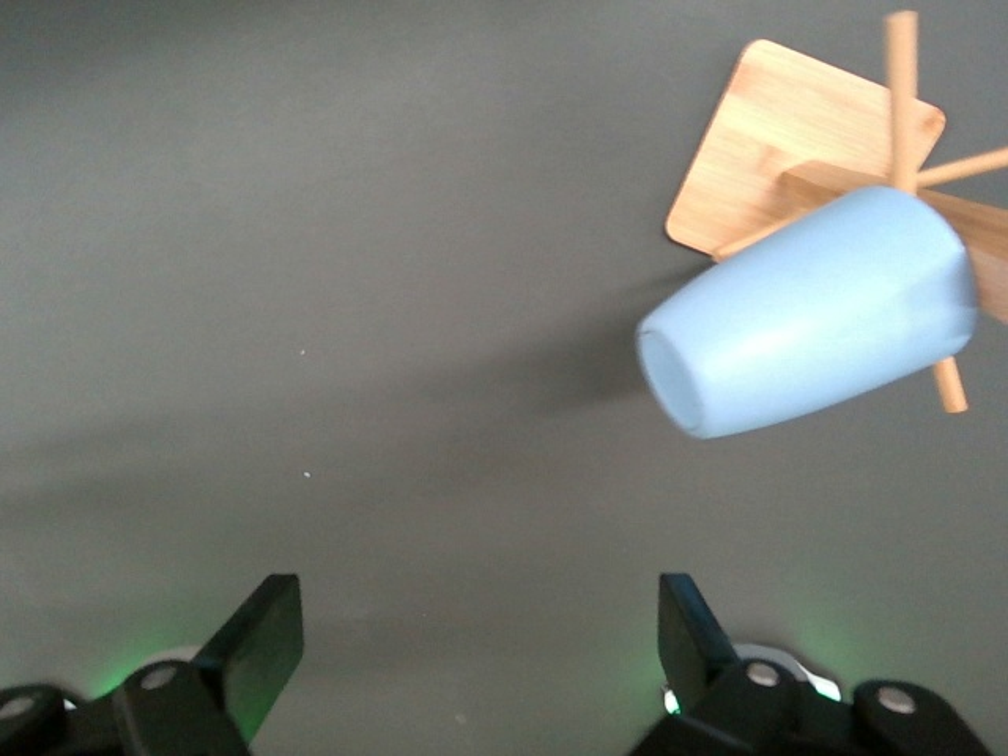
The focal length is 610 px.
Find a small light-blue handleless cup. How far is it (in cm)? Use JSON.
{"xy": [852, 298], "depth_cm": 21.4}
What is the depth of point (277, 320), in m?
0.63
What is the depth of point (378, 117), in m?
0.53
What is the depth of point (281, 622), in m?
0.14
